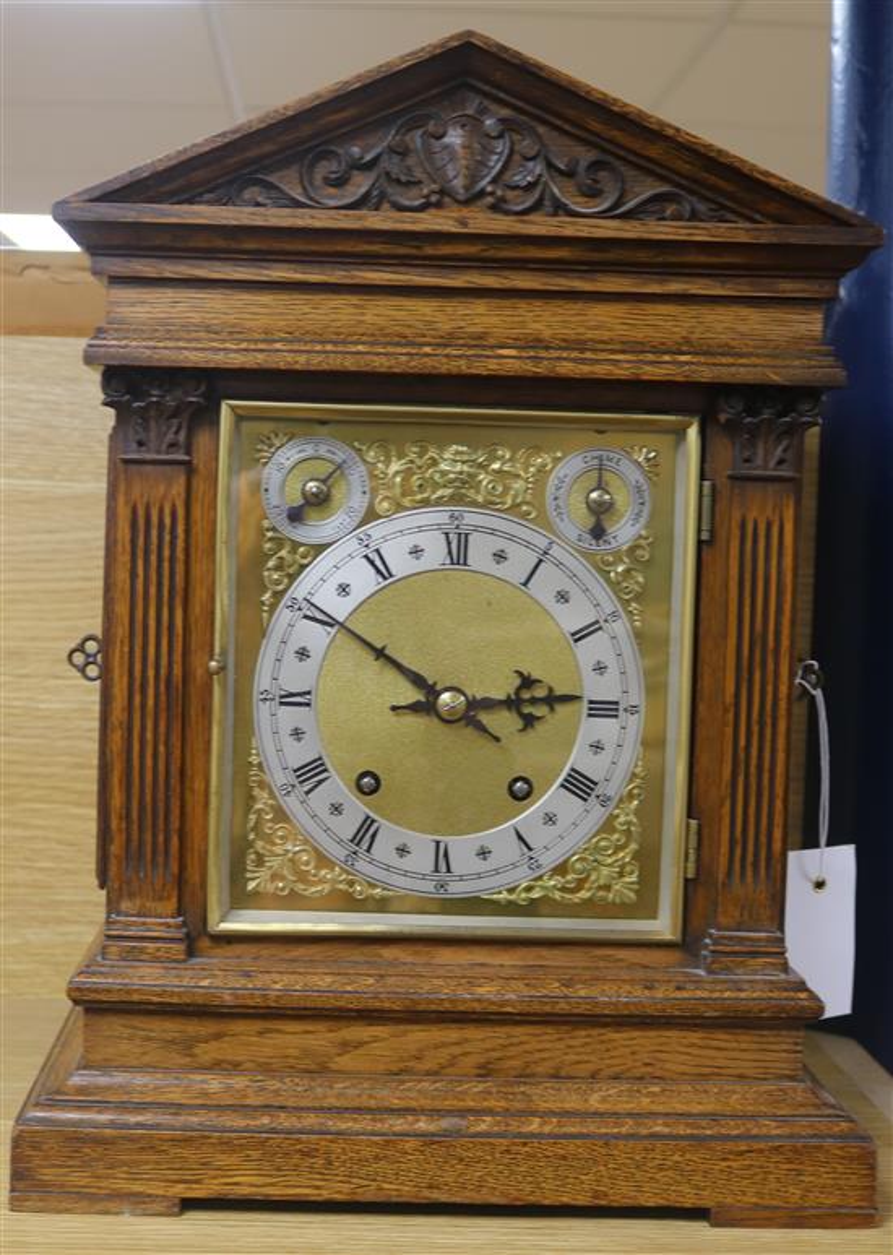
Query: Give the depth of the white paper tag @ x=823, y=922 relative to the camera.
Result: 0.960 m
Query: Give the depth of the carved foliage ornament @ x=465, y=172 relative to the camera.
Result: 0.853 m
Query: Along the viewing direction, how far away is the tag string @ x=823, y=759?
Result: 0.959 m
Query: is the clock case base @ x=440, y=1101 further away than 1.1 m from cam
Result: no
